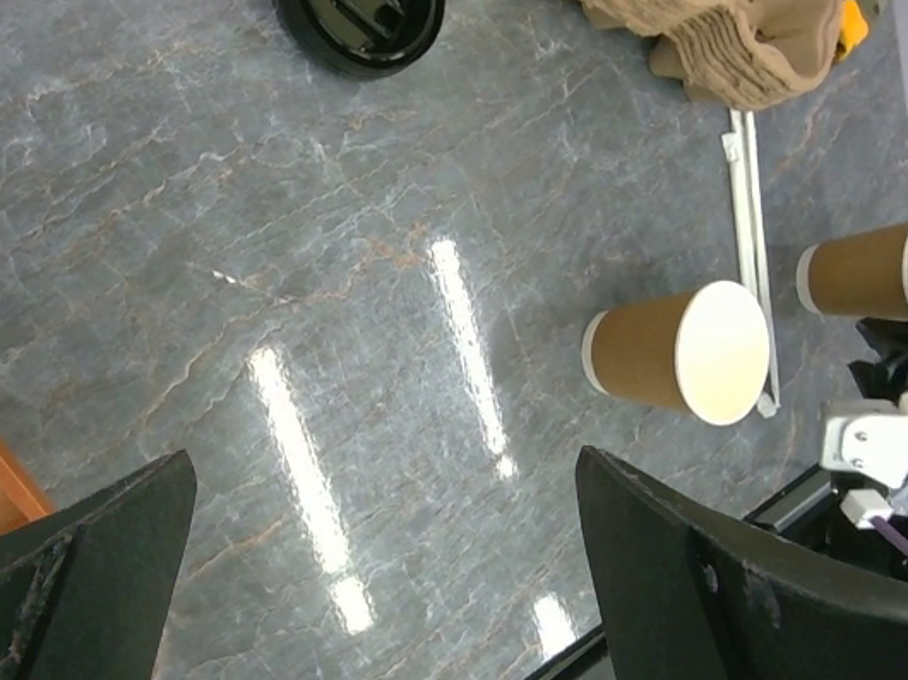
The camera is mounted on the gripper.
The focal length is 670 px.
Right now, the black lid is 30.1 centimetres from the gripper tips.
